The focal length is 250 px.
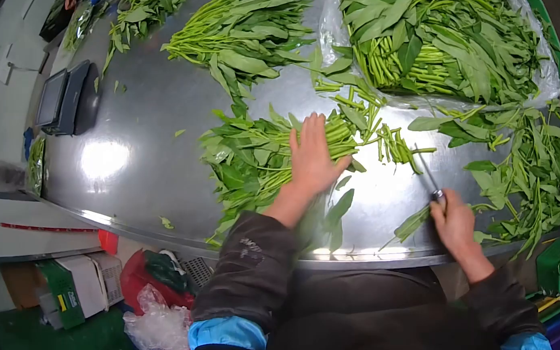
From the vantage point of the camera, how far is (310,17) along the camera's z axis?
1.834ft

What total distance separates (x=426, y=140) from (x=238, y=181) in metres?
0.412

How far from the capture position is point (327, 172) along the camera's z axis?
42.2 centimetres

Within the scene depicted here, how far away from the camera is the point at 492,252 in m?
0.397

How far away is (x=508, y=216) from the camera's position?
40.9 cm

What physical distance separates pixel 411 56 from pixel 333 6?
0.789ft

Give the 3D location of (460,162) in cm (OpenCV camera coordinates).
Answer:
(40.1, -1.9, 45.1)

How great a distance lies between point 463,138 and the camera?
1.474ft

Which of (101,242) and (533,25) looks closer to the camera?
(533,25)

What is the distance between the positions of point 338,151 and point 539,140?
21.25 inches

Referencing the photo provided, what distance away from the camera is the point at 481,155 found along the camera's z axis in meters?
0.444

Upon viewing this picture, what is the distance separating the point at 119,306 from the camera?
57.12 inches

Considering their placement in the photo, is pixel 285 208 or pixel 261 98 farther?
pixel 261 98

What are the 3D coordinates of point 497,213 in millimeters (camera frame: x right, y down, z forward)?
(504, 110, 418)

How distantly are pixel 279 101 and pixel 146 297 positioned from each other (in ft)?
3.344

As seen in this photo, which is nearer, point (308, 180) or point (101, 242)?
point (308, 180)

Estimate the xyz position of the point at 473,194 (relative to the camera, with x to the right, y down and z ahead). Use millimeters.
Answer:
(436, 57, 445)

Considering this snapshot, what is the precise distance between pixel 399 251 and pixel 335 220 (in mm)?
158

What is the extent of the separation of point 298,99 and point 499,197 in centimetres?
54.1

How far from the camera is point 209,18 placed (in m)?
0.583

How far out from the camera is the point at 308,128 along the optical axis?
0.465m
